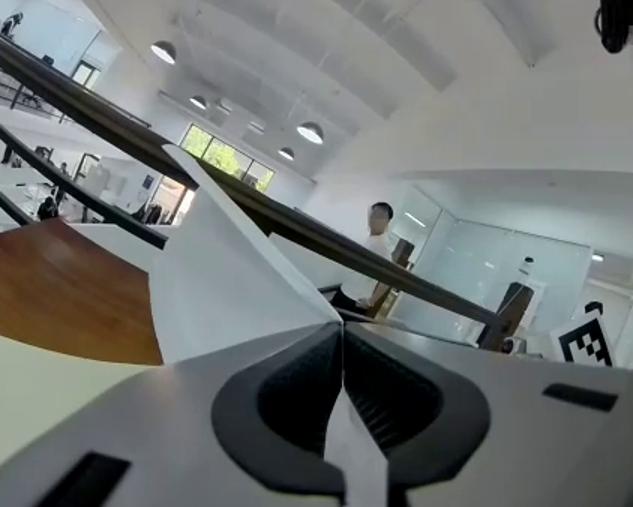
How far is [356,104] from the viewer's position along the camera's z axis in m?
3.66

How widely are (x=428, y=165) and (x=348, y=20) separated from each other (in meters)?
2.28

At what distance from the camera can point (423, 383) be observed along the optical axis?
0.07 meters

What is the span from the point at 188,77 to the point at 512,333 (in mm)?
7478

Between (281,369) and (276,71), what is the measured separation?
5116 mm

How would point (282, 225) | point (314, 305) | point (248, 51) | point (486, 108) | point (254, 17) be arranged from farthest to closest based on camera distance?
point (248, 51) → point (254, 17) → point (486, 108) → point (282, 225) → point (314, 305)

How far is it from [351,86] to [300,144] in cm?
259.0

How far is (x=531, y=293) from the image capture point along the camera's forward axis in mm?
1149

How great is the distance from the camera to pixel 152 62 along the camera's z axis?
3.69m

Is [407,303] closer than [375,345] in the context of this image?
No

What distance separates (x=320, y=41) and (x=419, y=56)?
155.1 centimetres

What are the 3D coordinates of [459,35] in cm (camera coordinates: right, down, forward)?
(158.8, -242.0, 152.7)

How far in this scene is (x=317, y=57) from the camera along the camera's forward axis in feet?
9.58

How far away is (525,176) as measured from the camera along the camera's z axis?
1407 mm

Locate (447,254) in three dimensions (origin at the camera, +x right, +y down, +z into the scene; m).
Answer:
(2.413, 0.072, 3.811)

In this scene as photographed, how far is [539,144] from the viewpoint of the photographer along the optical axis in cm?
120.8

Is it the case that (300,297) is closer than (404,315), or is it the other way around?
(300,297)

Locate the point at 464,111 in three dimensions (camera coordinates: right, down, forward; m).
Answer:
(1.791, -1.686, 2.069)

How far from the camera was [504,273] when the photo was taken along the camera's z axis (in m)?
2.78

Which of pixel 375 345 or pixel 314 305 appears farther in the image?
pixel 314 305

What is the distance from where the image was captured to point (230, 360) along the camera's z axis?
0.08 meters

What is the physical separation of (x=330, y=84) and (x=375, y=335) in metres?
4.57

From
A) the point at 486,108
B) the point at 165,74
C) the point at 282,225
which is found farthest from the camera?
the point at 165,74
